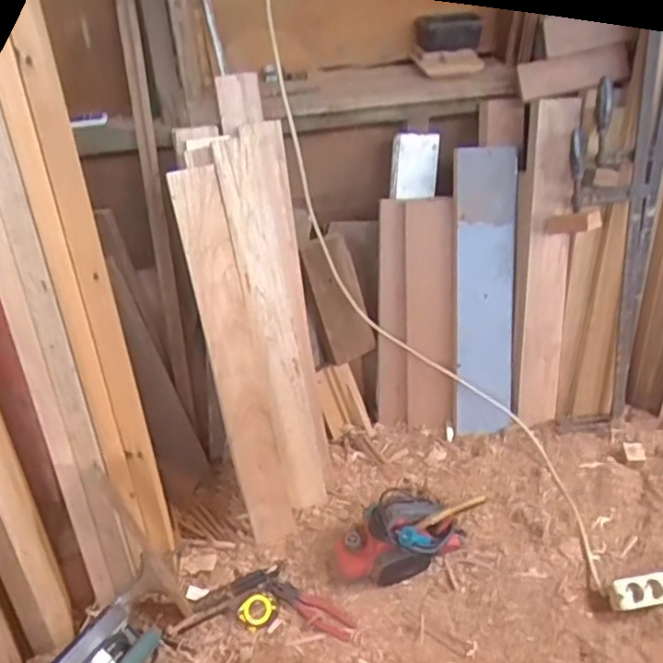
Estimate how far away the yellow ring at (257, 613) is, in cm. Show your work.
Edge pixels: (237, 612), (277, 612)
Physical span ~ 8.1 cm
Span in pixels = 277 - 237 = 40 px
Focal length ~ 640 px
Depth = focal length * physical span / span in pixels = 640 * 8.1 / 40 = 129.6 cm
